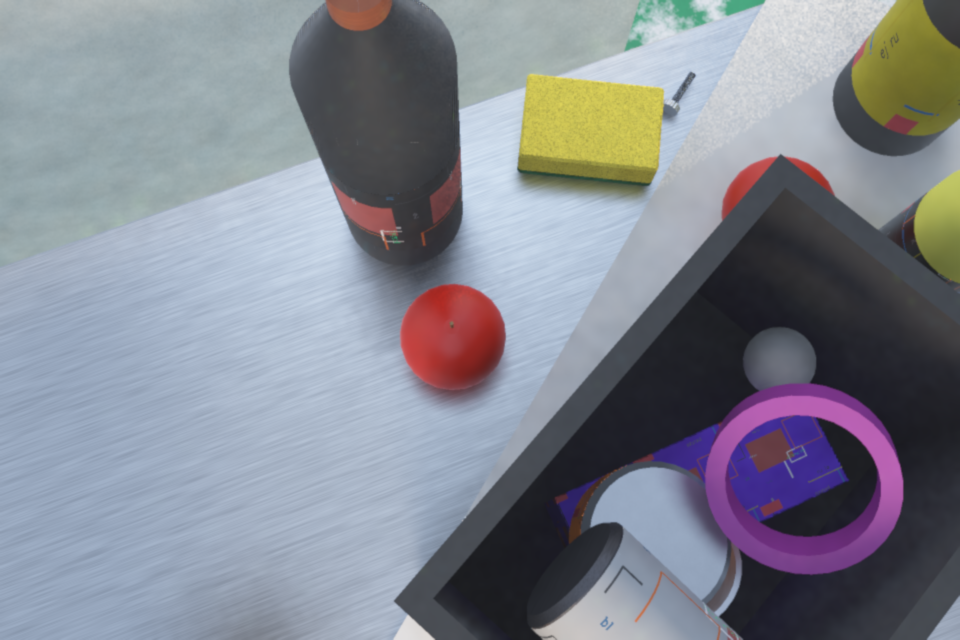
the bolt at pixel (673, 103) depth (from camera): 29.4 inches
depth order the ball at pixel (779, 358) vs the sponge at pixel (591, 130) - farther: The sponge
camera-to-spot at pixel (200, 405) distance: 27.9 inches
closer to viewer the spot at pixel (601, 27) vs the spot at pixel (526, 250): The spot at pixel (526, 250)
